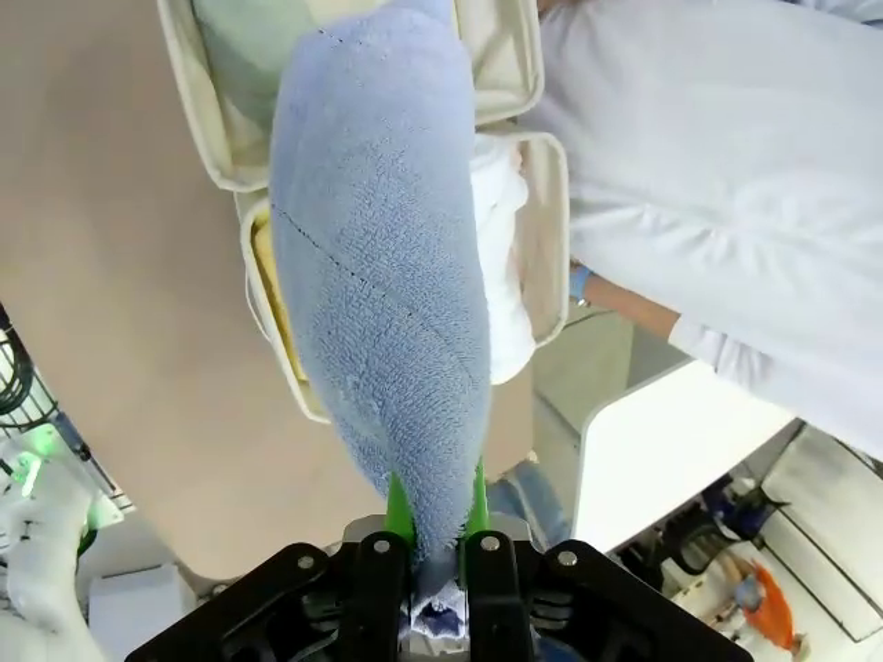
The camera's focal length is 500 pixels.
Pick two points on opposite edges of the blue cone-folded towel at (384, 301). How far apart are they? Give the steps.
True size ≈ 6.8 cm
Edges: (288, 308), (484, 294)
Size in the image = √((484 - 288)² + (308 - 294)²) = 196 px
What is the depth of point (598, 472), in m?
0.968
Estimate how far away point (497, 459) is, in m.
0.796
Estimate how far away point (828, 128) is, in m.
0.261
